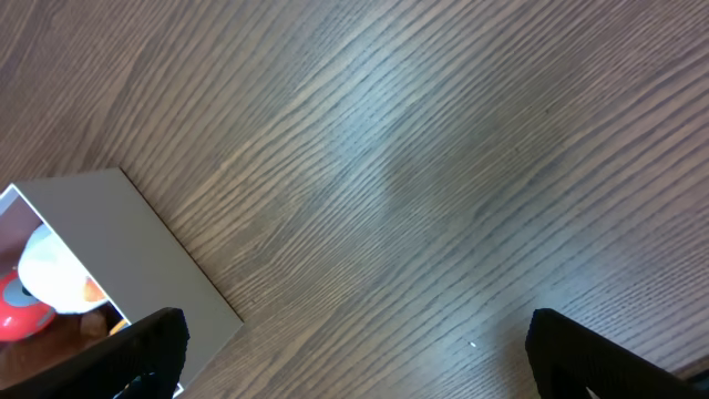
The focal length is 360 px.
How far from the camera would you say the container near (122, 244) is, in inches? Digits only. 11.3
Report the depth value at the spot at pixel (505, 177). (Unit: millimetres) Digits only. 272
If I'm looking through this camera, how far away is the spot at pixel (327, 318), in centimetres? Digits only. 32.7
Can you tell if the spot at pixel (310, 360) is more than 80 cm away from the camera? No.
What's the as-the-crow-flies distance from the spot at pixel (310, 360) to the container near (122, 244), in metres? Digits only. 0.194
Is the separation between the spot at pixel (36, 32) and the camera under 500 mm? Yes.
